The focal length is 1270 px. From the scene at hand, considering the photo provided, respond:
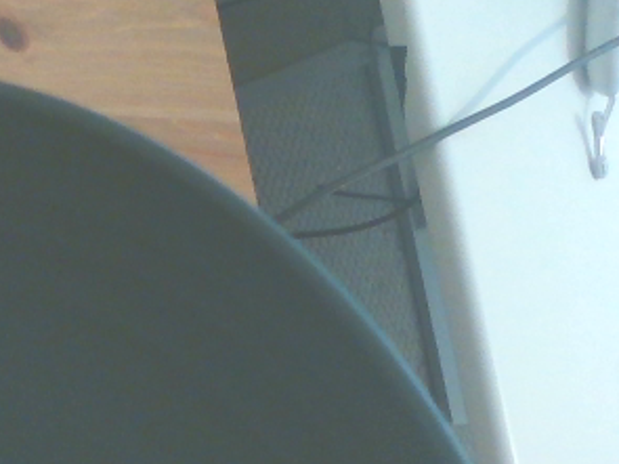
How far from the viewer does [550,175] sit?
2.538 feet

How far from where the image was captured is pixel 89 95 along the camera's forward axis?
49.9cm

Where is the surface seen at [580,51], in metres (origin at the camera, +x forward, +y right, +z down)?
(0.845, 0.178, -0.119)

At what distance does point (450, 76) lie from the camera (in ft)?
2.298

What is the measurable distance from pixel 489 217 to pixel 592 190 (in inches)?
5.64

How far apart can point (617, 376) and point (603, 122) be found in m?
0.167

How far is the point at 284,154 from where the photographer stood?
193.5cm

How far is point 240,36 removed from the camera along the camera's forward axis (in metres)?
0.909

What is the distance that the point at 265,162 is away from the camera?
6.210 ft

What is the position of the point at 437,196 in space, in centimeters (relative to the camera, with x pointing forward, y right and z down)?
(67.7, 6.8, -1.9)

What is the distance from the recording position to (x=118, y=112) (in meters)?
0.510

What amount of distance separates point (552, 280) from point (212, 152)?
0.274 m

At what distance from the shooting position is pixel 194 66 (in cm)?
55.5

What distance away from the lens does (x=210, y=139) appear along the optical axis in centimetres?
55.1

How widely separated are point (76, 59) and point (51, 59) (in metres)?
0.014

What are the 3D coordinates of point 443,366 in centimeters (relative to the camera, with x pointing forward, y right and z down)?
(208.8, 22.1, 22.2)
